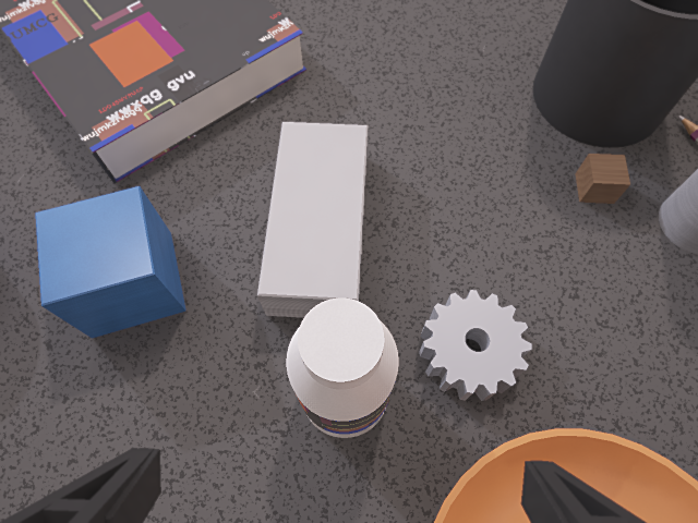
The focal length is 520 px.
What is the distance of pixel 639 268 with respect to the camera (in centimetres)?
29.2

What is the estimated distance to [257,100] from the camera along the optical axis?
0.347 meters

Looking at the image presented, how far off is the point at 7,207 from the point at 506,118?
1.039ft

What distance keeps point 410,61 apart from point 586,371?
0.759ft

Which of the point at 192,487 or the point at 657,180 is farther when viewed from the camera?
the point at 657,180

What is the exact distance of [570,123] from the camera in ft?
1.059

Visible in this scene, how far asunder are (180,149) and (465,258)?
0.190 meters

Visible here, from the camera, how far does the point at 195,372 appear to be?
10.58 inches

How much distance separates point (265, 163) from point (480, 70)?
0.163m

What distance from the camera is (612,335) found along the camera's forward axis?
276 mm

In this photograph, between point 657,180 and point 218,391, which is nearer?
point 218,391

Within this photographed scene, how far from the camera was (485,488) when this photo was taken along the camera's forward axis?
0.747 feet

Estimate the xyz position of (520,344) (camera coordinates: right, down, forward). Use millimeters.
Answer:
(84, 41, 254)

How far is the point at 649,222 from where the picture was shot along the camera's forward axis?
30.5 cm

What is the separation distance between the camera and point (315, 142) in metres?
0.293

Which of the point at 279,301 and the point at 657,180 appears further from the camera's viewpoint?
the point at 657,180

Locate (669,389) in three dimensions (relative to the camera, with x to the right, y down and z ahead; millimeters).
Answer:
(163, 65, 263)
